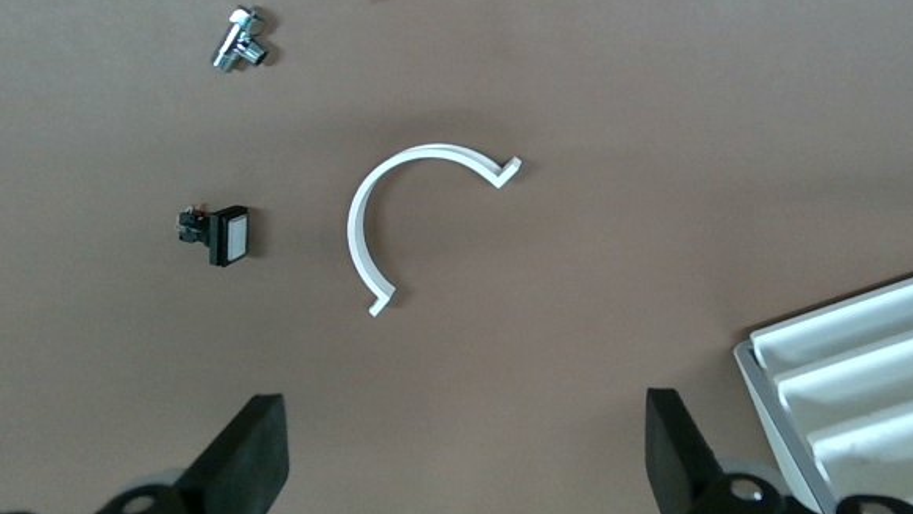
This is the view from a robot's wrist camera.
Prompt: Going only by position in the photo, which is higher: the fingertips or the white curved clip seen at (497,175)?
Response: the white curved clip seen at (497,175)

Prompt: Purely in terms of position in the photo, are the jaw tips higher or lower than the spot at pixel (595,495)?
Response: higher

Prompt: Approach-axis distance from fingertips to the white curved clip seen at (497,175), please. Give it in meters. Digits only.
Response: 0.367

